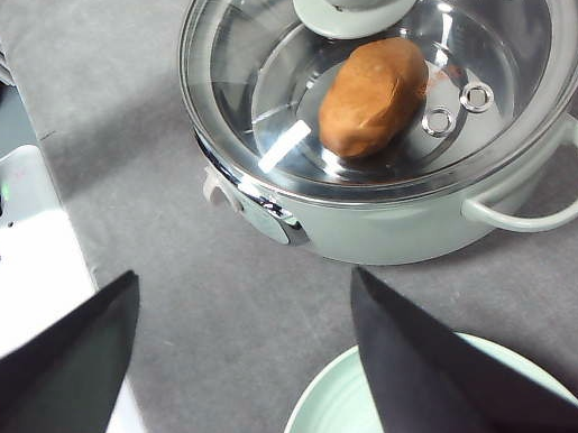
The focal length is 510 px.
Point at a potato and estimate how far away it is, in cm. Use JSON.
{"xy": [373, 97], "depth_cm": 32.7}
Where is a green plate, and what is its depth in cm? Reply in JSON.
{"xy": [322, 402], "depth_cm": 34.2}
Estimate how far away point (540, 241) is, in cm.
35.7
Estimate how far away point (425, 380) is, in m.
0.084
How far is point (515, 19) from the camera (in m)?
0.327
